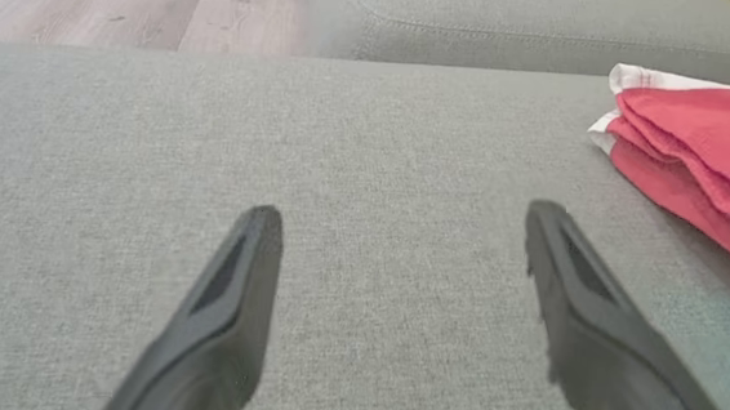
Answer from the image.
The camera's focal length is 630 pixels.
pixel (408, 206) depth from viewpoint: 30.1 centimeters
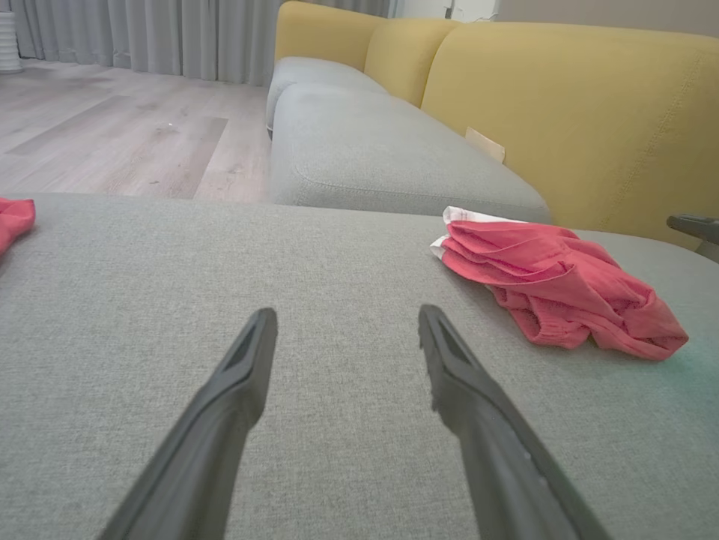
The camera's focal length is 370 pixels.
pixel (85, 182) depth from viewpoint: 120.4 centimeters
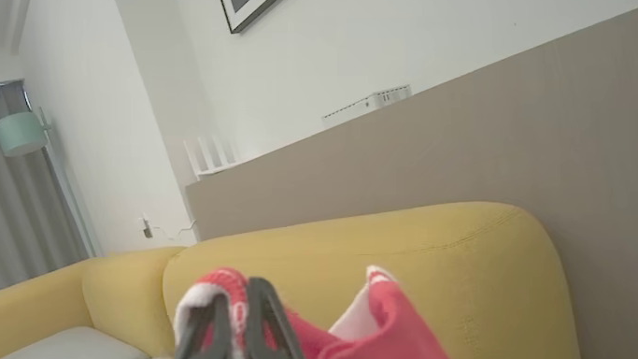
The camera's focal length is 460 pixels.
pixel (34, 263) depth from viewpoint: 307.6 centimeters
